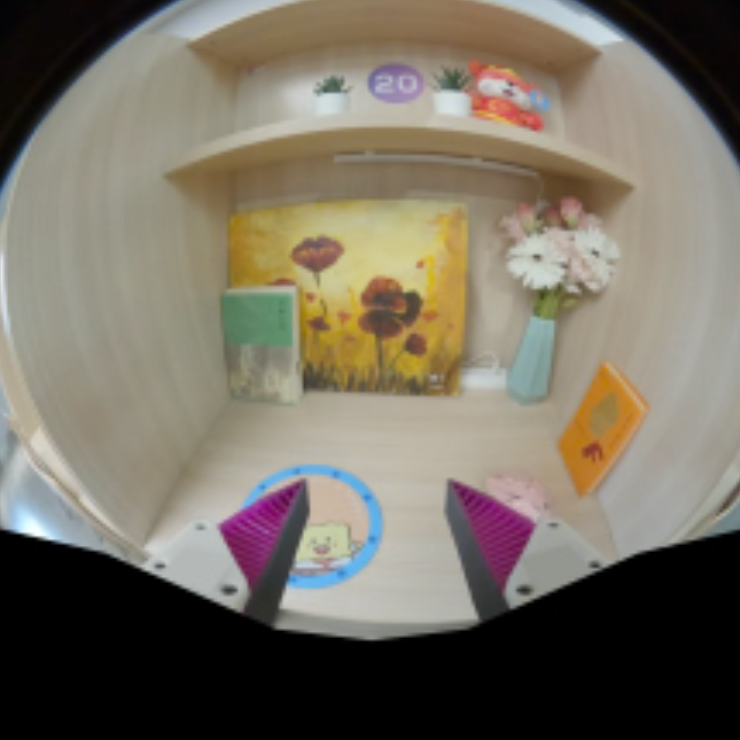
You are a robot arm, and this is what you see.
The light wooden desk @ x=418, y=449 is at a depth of 51.6 centimetres.
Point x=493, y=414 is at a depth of 58.1 centimetres.
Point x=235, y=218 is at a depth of 54.4 centimetres.
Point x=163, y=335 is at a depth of 40.8 centimetres.
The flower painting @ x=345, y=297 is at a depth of 58.0 centimetres.
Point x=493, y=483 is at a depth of 41.3 centimetres.
